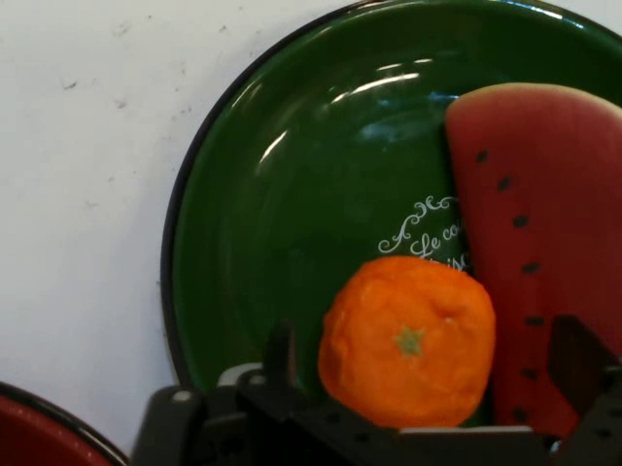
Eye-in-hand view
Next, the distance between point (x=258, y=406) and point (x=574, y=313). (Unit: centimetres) 13.3
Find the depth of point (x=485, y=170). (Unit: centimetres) 23.6
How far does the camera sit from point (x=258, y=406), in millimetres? 120
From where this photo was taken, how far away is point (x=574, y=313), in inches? 8.1
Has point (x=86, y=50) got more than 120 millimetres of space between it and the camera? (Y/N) Y
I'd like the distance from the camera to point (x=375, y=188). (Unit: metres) 0.249
